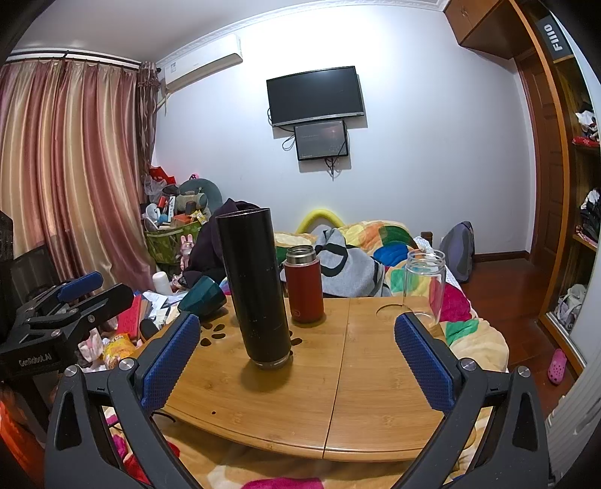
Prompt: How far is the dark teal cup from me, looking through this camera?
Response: It's roughly 0.42 meters from the lens.

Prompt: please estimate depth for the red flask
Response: About 0.38 meters.

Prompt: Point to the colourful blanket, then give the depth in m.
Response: 394,245, 0.91 meters

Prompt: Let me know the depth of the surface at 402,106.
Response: It's 1.45 meters away.

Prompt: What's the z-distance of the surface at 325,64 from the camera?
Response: 1.45 meters from the camera.

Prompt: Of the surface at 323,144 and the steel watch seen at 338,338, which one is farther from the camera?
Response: The camera can't see the steel watch from here.

